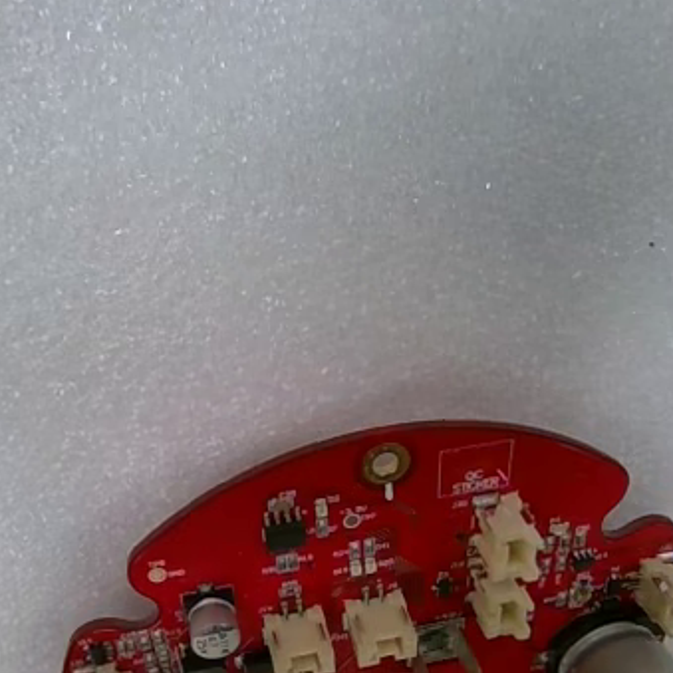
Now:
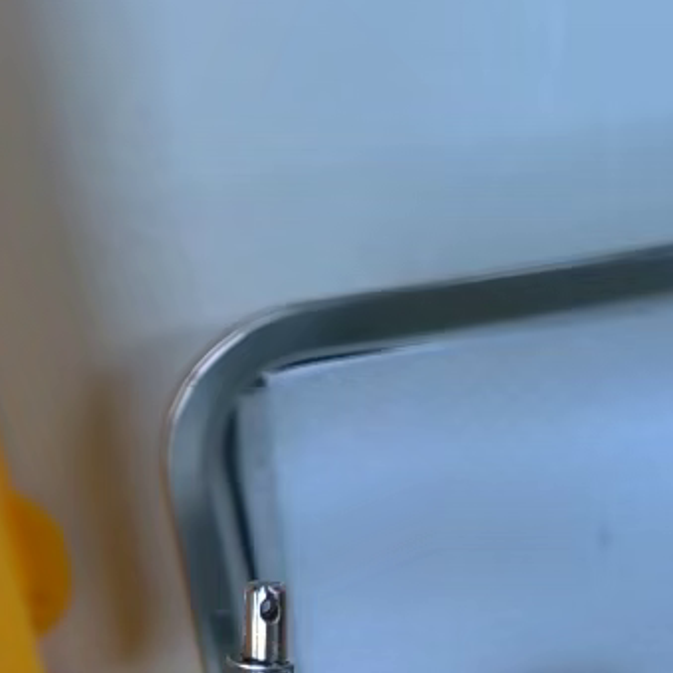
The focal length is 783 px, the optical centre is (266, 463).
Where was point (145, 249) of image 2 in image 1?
out of view
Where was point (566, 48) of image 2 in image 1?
out of view
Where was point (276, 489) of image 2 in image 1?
out of view
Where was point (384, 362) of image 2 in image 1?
out of view
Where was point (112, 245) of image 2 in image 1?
out of view
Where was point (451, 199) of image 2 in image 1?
out of view
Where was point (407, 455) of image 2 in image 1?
out of view
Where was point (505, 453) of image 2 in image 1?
out of view
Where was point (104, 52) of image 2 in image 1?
out of view
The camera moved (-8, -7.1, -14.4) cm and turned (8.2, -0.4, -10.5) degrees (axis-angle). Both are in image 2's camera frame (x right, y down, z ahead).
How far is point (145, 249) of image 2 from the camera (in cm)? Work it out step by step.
Same point in image 1: out of view, so can't triangulate
Estimated depth ≈ 20.5 cm
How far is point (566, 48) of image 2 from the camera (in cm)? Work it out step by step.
Same point in image 1: out of view, so can't triangulate
Estimated depth ≈ 19.7 cm
